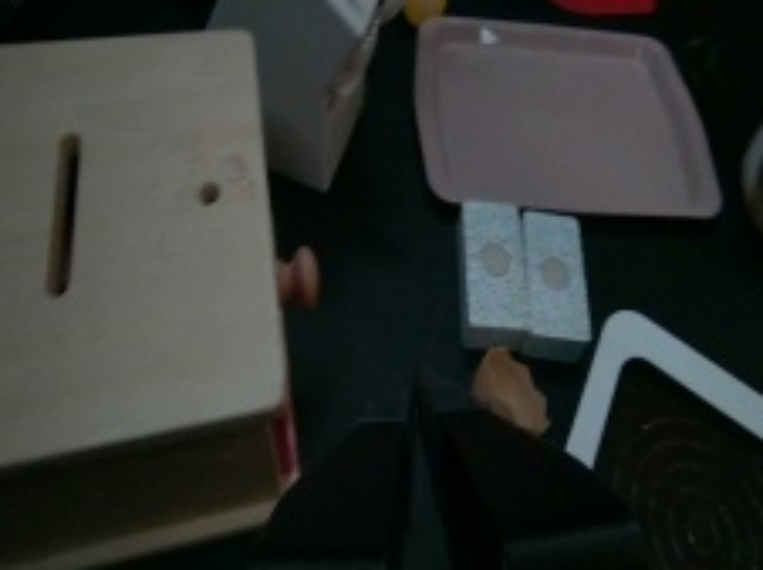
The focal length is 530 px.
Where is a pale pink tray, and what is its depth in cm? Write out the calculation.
Pixel: (524, 112)
Opposite edges: (416, 106), (699, 130)
Apparent size = √((699 − 416)² + (130 − 106)²) = 284 px
Real size ≈ 22.0 cm
Depth = focal length × real size ÷ apparent size = 530 × 22.0 ÷ 284 = 41.1 cm
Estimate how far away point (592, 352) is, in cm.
32.6
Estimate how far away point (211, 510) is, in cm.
24.6
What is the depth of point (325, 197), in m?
0.355
